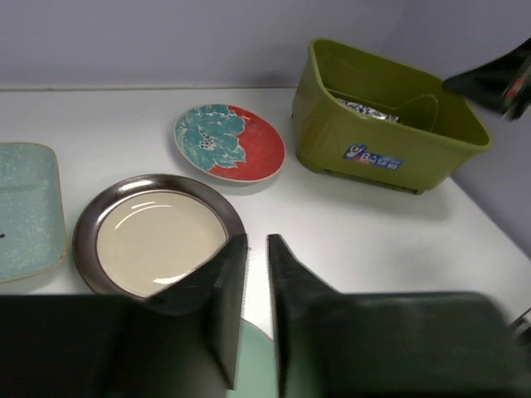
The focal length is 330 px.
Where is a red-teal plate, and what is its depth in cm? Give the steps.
Position in the image: (226, 140)
Edge pixels: (175, 124), (283, 160)
Span in pixels = sqrt((283 - 175)^2 + (160 - 124)^2) = 114 px
Real span: about 20.9 cm
Distance = focal length * real span / span in pixels = 330 * 20.9 / 114 = 60.5 cm
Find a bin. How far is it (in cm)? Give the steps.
Position in the image: (408, 155)
Edge pixels: (295, 97), (481, 151)
Span in pixels = sqrt((481 - 295)^2 + (151 - 97)^2) = 194 px
Real span: about 37.0 cm
Distance = focal length * real span / span in pixels = 330 * 37.0 / 194 = 62.9 cm
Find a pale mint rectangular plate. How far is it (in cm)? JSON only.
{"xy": [31, 220], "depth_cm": 40.8}
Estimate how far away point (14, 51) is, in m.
0.529
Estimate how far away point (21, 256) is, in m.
0.379
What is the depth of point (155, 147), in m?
0.570
